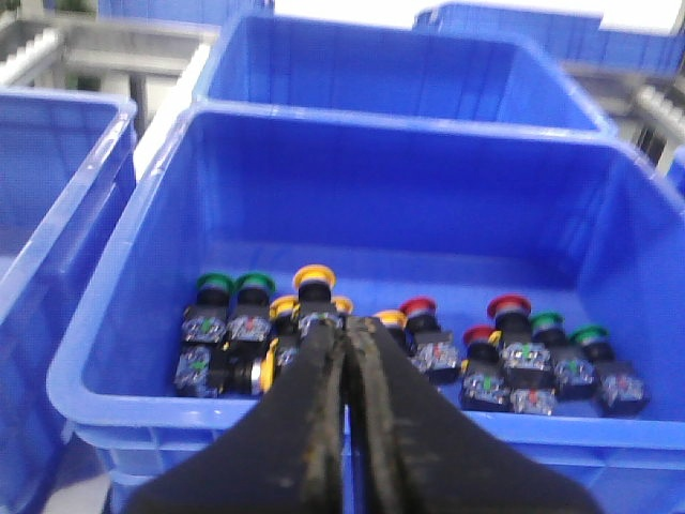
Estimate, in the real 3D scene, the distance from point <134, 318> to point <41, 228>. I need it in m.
Roughly 0.081 meters
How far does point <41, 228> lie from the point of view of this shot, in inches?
Roughly 13.0 inches
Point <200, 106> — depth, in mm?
Roughly 482 millimeters
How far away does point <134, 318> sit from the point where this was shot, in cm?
Roughly 33.2 centimeters
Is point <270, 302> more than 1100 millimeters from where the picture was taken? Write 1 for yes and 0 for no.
0
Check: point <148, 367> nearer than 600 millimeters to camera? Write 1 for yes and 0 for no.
1
